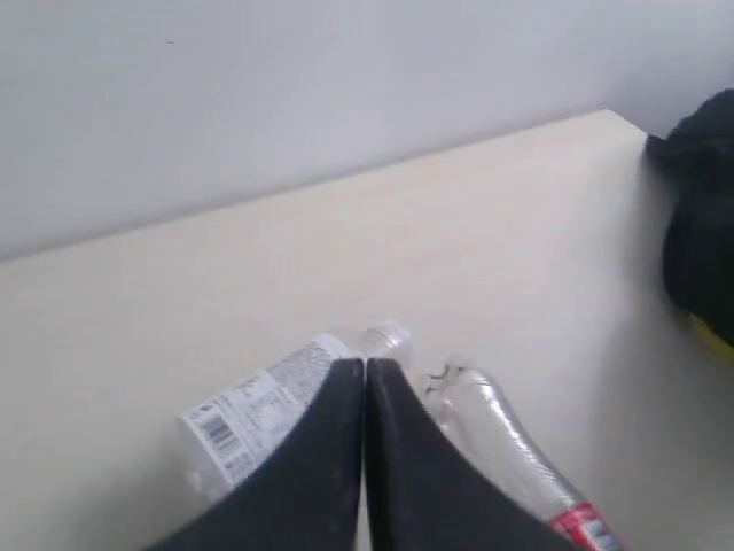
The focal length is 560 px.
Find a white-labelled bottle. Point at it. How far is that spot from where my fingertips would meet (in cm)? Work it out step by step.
Where the fingertips would meet: pixel (372, 400), depth ≈ 12.0 cm
White-labelled bottle: pixel (258, 408), depth ≈ 33.5 cm
Ahead = object depth - fingertip depth = 33.5 - 12.0 = 21.5 cm
Right of the fingertips ≈ -6.4 cm
Down from the fingertips ≈ 6.2 cm
Straight-line distance = sqrt(ahead^2 + right^2 + down^2) = sqrt(21.5^2 + (-6.4)^2 + 6.2^2) = 23.3 cm
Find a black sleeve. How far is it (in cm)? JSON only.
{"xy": [700, 230], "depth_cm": 51.7}
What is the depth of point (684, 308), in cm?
53.8
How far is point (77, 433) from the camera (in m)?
0.37
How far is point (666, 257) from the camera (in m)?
0.58
